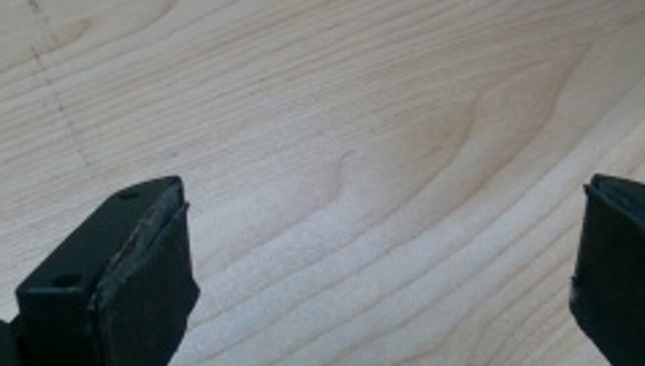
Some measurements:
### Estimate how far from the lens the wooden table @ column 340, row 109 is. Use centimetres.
20 cm, roughly.

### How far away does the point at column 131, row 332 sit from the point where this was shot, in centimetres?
8 cm.

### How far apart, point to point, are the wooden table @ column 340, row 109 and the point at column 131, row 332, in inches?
That's roughly 5 in.

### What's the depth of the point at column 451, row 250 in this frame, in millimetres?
Approximately 169 mm.

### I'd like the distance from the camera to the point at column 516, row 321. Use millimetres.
Depth: 157 mm.

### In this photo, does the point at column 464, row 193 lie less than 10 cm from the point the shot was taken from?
No

